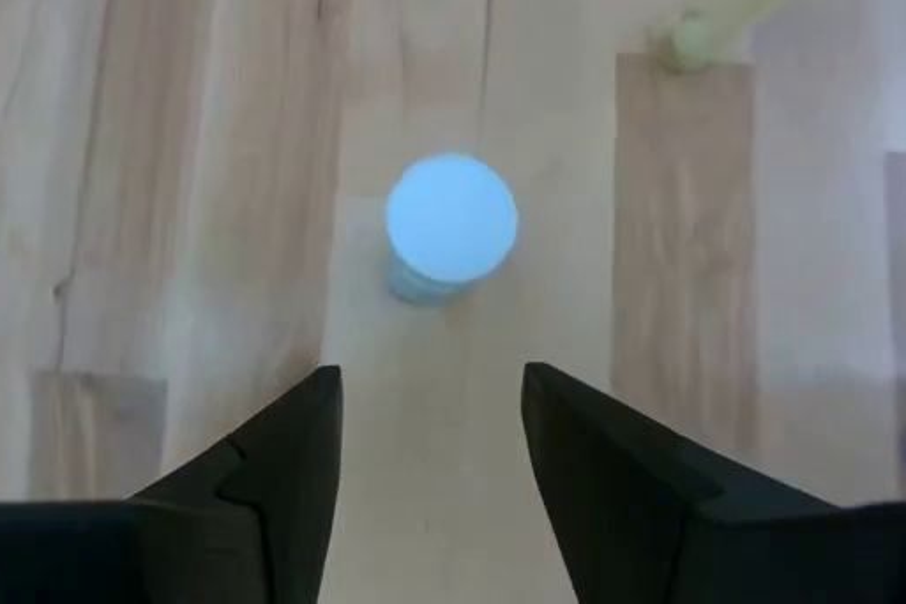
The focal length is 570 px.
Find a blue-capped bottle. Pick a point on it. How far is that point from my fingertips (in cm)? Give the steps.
Where the fingertips would meet: at (433, 392), depth ≈ 11.0 cm
Blue-capped bottle: at (453, 225), depth ≈ 11.2 cm
Forward = object depth − fingertip depth = 11.2 − 11.0 = 0.2 cm
Right of the fingertips ≈ 0.4 cm
Down from the fingertips ≈ -3.2 cm
Straight-line distance = √(forward² + right² + down²) = √(0.2² + 0.4² + (-3.2)²) = 3.2 cm
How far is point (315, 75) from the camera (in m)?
0.181
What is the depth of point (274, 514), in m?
0.063
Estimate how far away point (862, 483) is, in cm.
17.2
